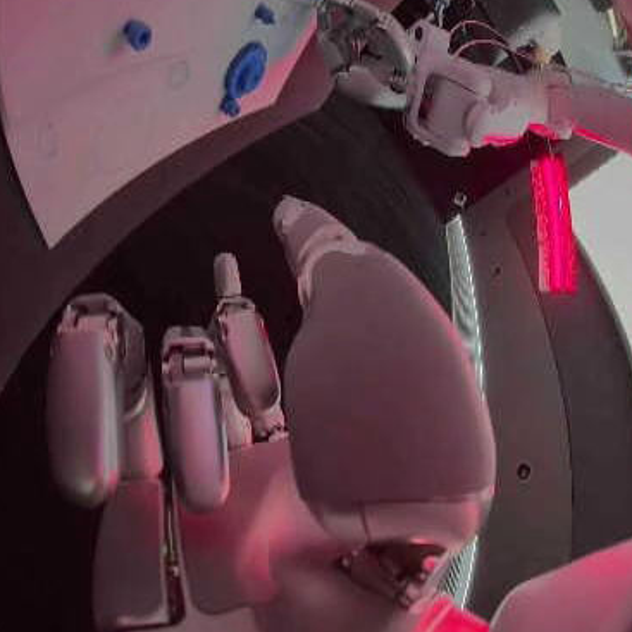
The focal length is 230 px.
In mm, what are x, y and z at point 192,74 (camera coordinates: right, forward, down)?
(-111, 150, -181)

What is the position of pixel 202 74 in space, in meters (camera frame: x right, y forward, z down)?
(-0.107, 0.162, -0.191)

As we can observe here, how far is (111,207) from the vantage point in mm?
187

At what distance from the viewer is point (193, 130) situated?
21.9 centimetres

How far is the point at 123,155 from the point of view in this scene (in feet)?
0.469

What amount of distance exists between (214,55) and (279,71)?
0.171 meters

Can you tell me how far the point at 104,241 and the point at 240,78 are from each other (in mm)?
231

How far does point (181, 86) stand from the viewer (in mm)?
150

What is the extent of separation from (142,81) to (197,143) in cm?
18.3

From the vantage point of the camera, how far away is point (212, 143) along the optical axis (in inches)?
12.29

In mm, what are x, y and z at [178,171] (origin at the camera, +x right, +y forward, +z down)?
(-198, 275, -171)

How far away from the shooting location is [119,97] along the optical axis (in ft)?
0.325

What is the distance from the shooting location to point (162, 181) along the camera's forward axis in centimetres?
25.6

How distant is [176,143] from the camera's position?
20.7 cm

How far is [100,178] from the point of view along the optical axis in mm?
132
